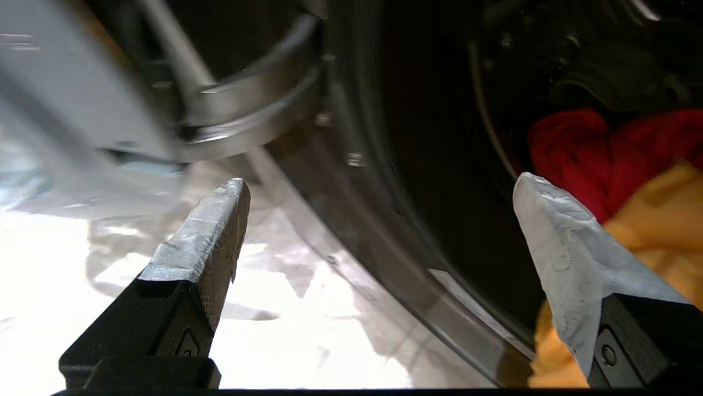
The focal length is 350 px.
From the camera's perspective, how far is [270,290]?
64.1cm

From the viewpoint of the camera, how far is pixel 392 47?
0.523 feet

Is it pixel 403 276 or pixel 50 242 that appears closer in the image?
pixel 403 276

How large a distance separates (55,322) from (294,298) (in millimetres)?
416

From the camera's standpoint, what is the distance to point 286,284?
25.43 inches

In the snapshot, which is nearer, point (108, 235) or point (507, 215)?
point (507, 215)

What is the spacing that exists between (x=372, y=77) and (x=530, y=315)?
226 millimetres

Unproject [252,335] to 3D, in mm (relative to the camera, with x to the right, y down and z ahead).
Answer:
(-175, 238, 616)

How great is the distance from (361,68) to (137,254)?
66.3 cm

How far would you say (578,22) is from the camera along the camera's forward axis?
1.477 feet

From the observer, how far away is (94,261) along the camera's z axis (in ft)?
2.124

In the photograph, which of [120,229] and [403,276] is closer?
[403,276]

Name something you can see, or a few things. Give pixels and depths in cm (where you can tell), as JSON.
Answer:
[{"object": "red garment", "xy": [598, 148]}, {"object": "pale floor", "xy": [252, 348], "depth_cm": 60.9}, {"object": "yellow garment", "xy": [654, 214]}]

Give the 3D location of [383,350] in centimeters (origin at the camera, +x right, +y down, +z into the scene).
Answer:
(5.2, 26.4, 61.6)

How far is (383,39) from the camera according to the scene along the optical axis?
15.1cm

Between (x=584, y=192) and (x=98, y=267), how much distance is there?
0.760 metres

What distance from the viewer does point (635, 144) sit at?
287 millimetres

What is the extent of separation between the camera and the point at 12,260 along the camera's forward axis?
2.108ft
